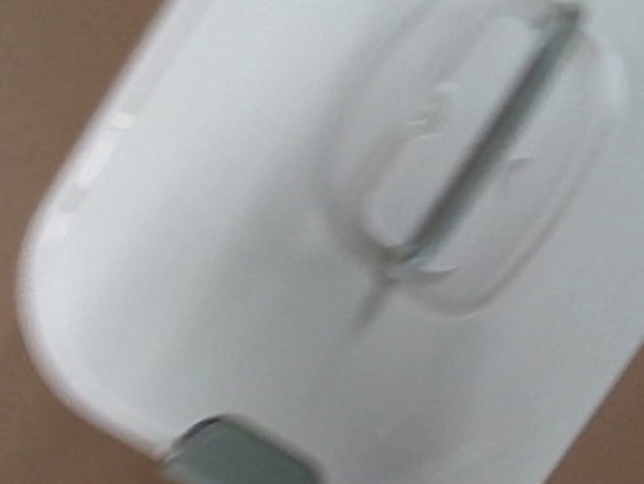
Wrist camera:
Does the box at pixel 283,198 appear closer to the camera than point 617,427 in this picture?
Yes
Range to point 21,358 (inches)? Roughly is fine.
18 in
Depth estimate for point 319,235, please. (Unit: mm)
334 mm
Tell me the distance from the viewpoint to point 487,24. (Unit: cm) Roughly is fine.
35 cm
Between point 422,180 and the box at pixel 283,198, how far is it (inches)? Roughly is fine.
2 in
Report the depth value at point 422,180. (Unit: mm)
345 mm
